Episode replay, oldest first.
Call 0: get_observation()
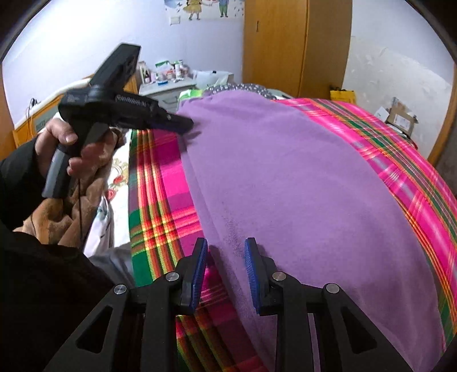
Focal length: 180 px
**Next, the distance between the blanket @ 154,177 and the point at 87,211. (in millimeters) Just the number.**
432

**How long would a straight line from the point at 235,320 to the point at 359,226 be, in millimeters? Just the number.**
130

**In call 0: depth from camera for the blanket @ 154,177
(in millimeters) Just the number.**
190

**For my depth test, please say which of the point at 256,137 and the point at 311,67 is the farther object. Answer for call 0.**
point at 311,67

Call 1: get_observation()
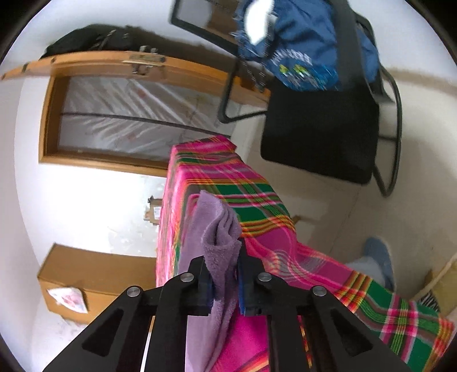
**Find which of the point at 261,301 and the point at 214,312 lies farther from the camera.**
point at 214,312

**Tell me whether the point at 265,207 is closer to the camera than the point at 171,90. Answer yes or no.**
yes

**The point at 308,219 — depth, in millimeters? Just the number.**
883

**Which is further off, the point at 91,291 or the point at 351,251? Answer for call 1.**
point at 91,291

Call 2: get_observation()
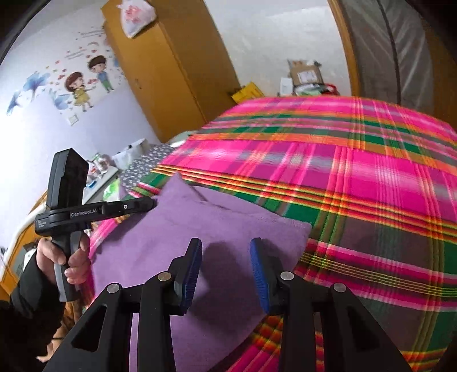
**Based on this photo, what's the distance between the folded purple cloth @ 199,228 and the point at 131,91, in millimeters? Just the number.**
1871

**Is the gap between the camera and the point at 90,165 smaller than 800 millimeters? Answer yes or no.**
no

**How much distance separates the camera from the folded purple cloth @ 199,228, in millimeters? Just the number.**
160

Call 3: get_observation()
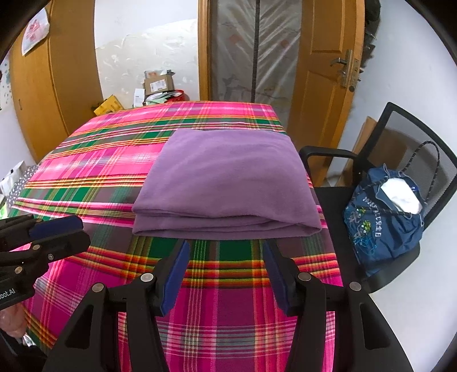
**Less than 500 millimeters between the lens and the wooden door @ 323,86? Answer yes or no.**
no

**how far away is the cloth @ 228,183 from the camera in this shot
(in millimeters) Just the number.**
206

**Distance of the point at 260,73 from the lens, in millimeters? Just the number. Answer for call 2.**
1174

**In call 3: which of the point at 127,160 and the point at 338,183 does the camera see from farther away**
point at 338,183

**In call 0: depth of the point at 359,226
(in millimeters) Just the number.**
125

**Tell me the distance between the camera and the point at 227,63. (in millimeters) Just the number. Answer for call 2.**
1186

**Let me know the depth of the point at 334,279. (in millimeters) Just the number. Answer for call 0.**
103

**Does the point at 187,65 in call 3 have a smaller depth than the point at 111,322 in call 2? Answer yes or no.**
no

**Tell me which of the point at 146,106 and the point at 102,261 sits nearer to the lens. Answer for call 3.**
point at 102,261

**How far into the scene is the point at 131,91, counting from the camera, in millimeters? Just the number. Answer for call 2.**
1350

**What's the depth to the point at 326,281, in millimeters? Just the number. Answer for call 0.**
103

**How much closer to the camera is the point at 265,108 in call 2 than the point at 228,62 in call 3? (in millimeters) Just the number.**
776

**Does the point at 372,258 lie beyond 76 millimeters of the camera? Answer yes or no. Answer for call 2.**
yes

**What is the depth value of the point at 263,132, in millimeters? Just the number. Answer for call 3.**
291

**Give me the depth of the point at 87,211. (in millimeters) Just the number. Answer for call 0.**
425

